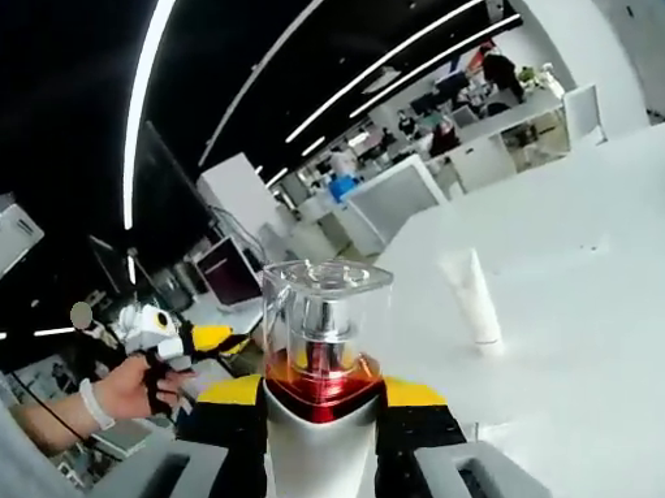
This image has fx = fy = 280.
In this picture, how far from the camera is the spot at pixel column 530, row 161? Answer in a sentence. The spot at pixel column 530, row 161 is at a depth of 263.6 centimeters.
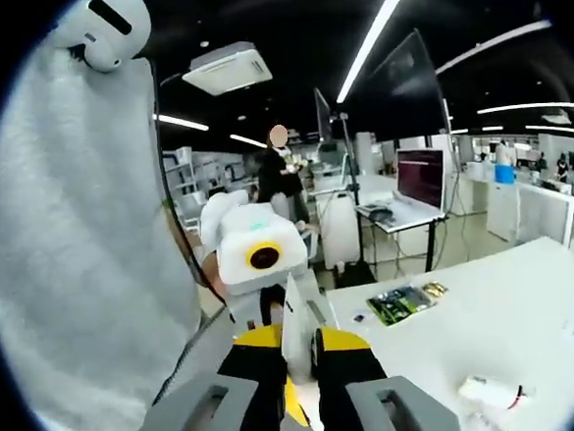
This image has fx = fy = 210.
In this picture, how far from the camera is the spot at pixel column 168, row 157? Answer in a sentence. The spot at pixel column 168, row 157 is at a depth of 452.3 centimeters.
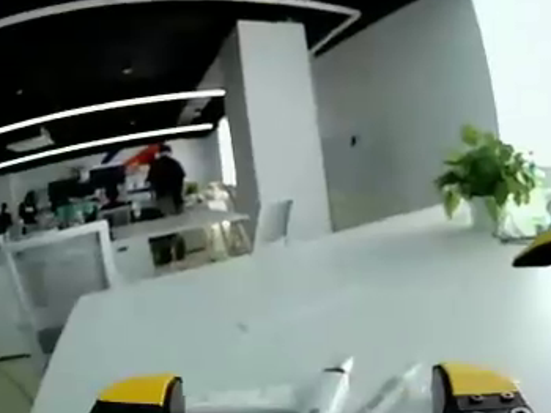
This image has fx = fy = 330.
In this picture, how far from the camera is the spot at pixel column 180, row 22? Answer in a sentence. The spot at pixel column 180, row 22 is at a depth of 296.9 centimeters.
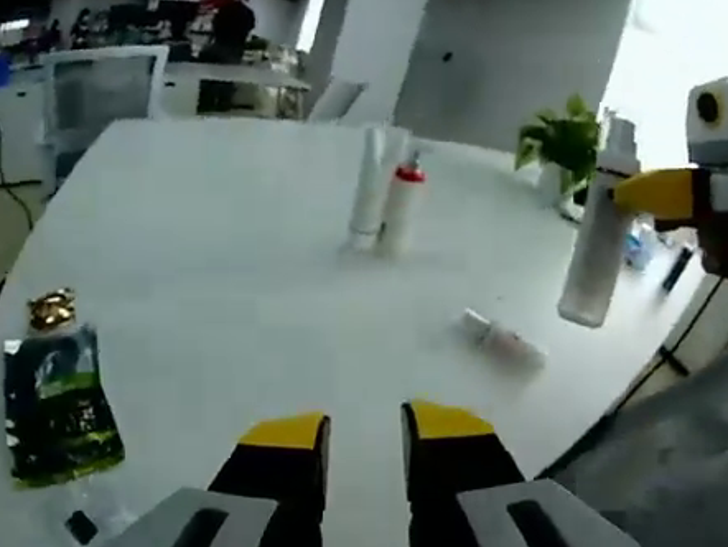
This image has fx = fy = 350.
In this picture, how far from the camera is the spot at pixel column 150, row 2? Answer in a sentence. The spot at pixel column 150, row 2 is at a depth of 320.7 centimeters.
